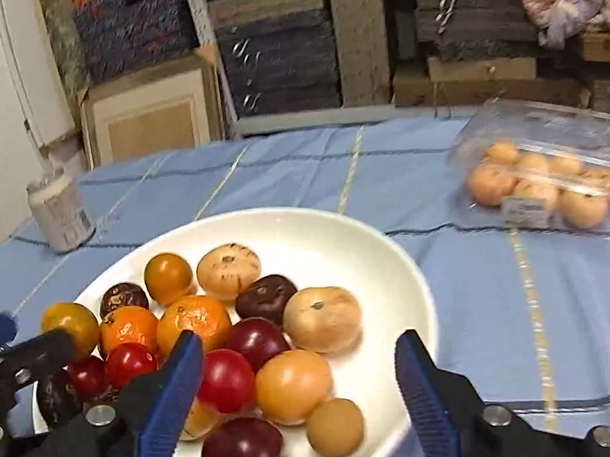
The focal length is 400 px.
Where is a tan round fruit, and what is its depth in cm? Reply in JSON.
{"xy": [320, 317], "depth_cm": 21.4}
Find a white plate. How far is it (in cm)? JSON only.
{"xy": [302, 244], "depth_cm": 30.3}
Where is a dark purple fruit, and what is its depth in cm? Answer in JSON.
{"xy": [266, 297], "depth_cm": 24.7}
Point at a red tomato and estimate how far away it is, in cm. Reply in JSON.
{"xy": [130, 360], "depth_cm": 19.9}
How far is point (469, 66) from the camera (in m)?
1.028
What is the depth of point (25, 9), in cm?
106.4
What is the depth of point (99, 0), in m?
1.234
